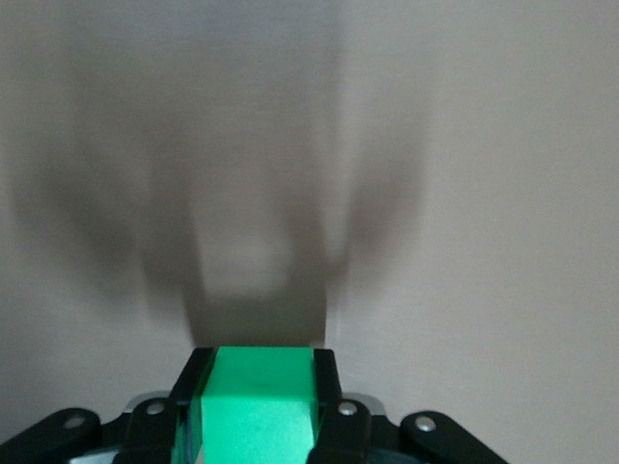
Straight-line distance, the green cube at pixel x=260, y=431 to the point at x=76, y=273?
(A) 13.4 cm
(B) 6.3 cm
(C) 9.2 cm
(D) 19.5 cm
C
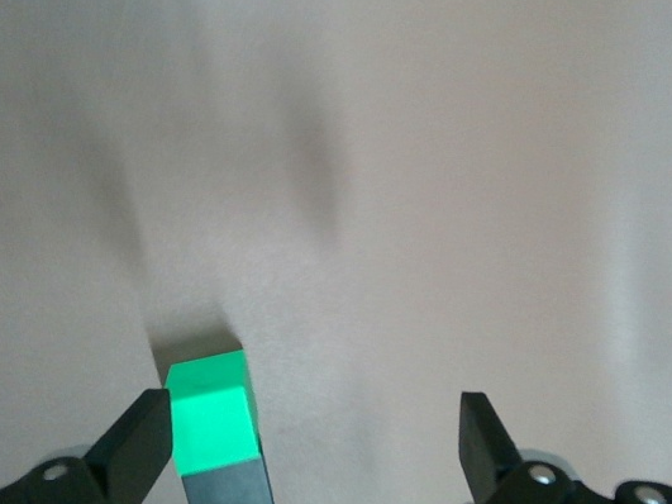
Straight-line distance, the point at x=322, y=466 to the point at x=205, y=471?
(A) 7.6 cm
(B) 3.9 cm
A
